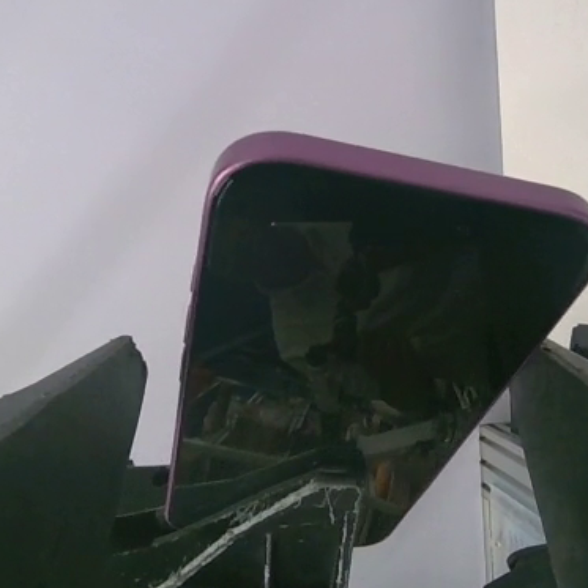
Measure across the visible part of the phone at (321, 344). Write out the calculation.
True size ~ 6.9 cm
Edges: (188, 321), (509, 377)
Size in pixels = sqrt((509 - 188)**2 + (377 - 321)**2) = 326 px
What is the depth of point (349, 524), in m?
0.171
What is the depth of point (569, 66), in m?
0.554
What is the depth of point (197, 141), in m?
0.627
